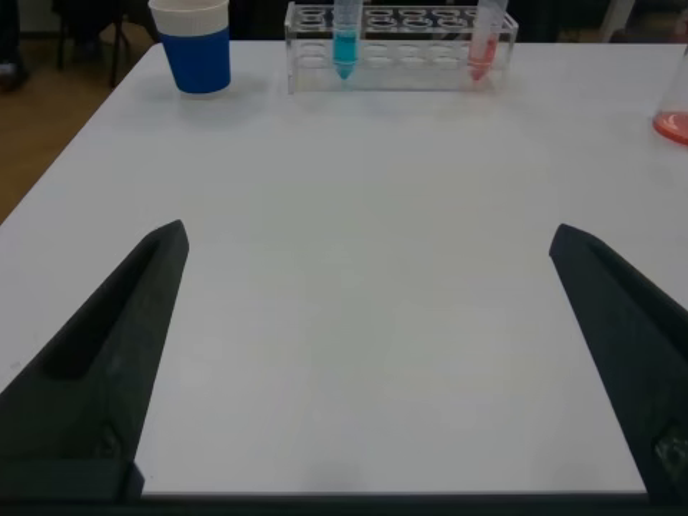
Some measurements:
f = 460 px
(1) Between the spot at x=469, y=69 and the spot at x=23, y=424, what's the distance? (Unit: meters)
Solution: Around 0.530m
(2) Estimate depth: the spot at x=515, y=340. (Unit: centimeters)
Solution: Around 26.9cm
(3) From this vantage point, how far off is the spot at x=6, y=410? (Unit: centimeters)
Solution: Around 7.5cm
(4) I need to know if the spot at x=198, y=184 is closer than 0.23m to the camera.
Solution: No
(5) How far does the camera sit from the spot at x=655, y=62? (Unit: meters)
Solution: Around 0.590m
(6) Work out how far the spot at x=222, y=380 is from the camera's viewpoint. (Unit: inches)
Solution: Around 9.7in
